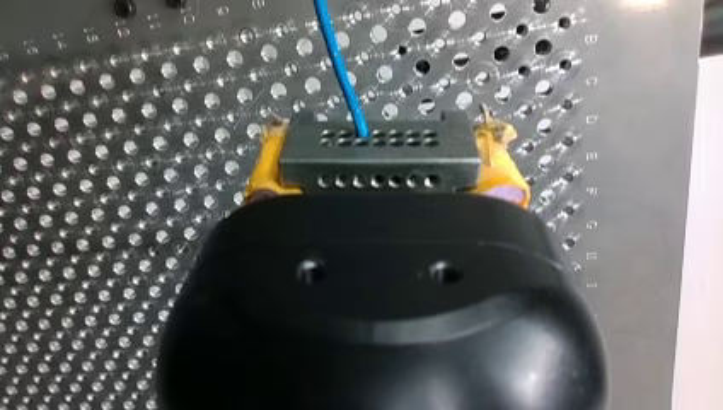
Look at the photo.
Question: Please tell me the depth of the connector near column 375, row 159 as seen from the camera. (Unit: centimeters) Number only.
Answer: 11.9

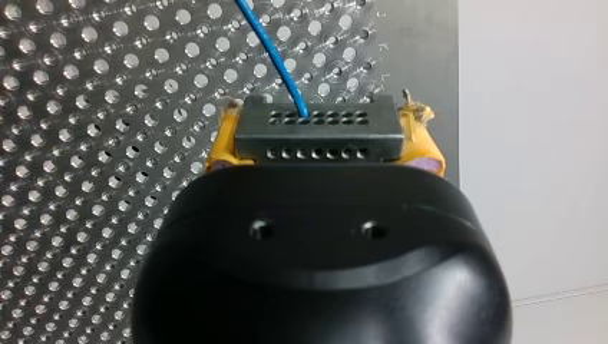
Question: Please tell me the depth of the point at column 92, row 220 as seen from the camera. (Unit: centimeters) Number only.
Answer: 32.8

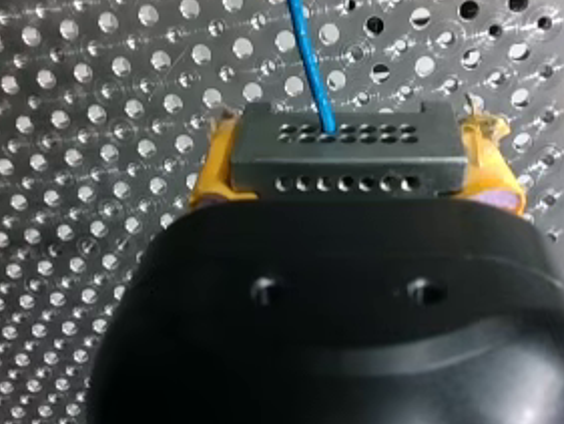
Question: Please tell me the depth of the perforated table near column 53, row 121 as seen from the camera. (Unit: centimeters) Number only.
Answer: 31.4

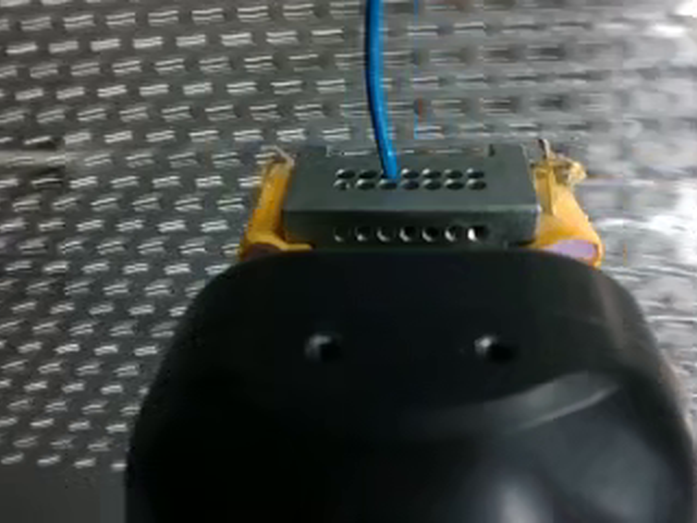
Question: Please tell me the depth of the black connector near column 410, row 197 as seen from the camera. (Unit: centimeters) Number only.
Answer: 12.3

